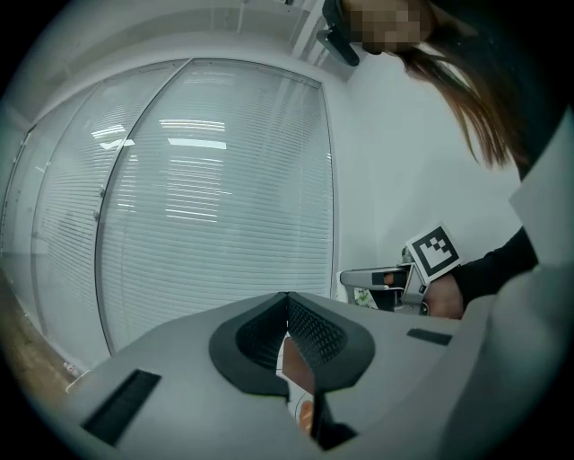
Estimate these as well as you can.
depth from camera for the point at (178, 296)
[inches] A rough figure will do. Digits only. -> 15
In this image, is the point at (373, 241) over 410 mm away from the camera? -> Yep.
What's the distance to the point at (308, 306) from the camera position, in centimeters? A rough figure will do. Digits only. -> 7
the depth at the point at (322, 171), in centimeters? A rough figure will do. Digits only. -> 65
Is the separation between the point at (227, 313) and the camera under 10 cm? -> Yep.
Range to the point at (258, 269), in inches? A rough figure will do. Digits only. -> 20
